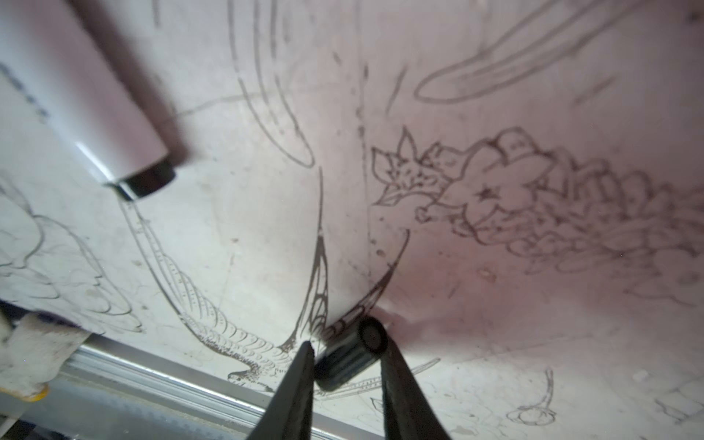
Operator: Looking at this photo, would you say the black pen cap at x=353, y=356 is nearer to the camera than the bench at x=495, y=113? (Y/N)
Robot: N.
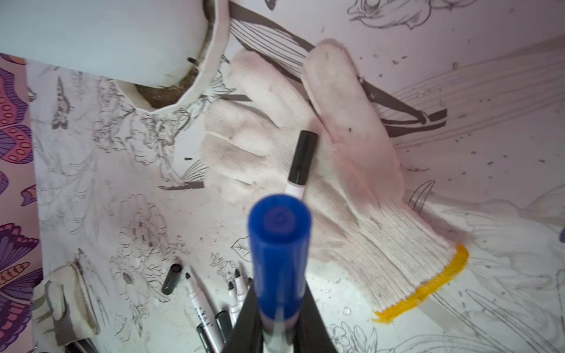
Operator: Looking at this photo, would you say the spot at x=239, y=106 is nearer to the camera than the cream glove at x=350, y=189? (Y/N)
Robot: N.
